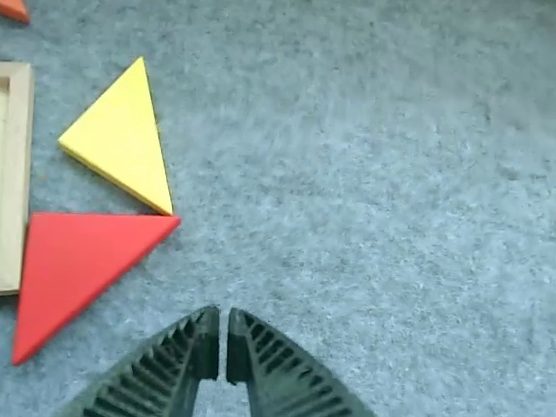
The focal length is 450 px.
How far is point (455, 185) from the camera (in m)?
0.26
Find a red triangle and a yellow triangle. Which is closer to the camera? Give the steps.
Red triangle: at (77, 253), depth: about 20.5 cm
Yellow triangle: at (112, 138), depth: about 22.9 cm
Depths: 20.5 < 22.9
Closer to the camera: red triangle
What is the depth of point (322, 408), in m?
0.09
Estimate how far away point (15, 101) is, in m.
0.23
